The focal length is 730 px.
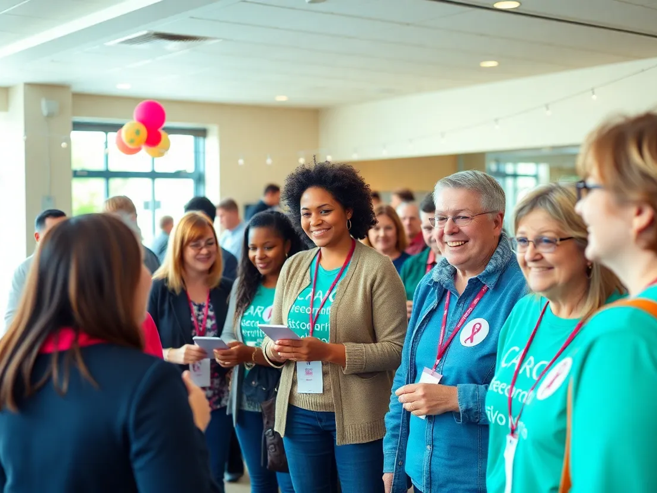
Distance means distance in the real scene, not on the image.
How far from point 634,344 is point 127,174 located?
9.32 metres

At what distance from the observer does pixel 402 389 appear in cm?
208

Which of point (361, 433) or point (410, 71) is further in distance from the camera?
point (410, 71)

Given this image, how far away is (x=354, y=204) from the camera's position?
285 cm

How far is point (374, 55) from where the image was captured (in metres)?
6.77

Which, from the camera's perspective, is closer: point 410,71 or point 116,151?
point 410,71

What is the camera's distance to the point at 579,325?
157 centimetres

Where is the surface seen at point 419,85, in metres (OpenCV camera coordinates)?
(1.09, -1.92, 8.71)

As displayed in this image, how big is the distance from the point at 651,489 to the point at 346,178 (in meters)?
1.97

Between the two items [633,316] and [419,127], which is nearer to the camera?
[633,316]

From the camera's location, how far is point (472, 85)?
874cm

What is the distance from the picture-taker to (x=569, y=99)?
781 centimetres

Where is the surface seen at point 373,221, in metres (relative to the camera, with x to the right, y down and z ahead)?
(0.18, -0.10, 2.93)

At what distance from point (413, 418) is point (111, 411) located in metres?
1.18

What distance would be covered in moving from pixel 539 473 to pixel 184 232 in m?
2.45

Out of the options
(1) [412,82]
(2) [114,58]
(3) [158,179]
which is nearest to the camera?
(2) [114,58]

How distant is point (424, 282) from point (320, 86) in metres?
6.66

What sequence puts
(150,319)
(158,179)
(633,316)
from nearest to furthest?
(633,316) < (150,319) < (158,179)

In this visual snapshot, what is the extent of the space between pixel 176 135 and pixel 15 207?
260cm

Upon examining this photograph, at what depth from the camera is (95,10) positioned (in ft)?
17.6

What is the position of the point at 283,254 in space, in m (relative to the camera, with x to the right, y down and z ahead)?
(-0.21, 0.04, 3.38)

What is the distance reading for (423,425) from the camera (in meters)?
2.12

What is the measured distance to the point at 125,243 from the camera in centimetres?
133
